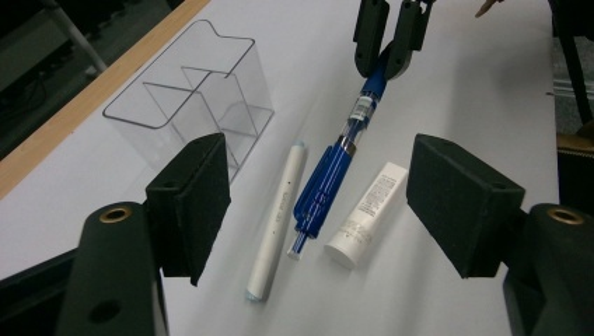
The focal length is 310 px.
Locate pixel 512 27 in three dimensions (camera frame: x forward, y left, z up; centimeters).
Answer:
(35.8, -25.5, 16.7)

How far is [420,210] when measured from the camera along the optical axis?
10.1cm

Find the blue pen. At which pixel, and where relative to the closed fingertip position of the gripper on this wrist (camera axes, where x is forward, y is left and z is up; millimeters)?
(329, 174), offset (29, -5, -1)

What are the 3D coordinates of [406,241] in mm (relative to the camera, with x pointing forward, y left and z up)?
(230, -83, -55)

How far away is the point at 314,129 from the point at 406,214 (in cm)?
12.6

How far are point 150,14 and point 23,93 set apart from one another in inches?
36.73

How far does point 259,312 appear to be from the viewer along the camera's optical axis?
21.8 centimetres

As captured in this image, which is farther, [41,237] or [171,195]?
[41,237]

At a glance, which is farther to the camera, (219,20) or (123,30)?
(123,30)

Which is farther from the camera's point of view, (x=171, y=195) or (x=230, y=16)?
(x=230, y=16)

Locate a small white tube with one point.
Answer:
[367,213]

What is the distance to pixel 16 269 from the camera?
0.28 meters

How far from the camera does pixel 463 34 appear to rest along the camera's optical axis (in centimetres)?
36.5

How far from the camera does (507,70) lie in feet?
1.04

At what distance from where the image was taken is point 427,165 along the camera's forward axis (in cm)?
9.6

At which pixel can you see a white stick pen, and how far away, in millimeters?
(276,216), 248 millimeters

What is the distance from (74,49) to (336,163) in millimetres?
2447

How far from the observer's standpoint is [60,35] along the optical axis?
148.6 centimetres

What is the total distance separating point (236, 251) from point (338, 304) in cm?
9.1

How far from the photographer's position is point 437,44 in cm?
36.2
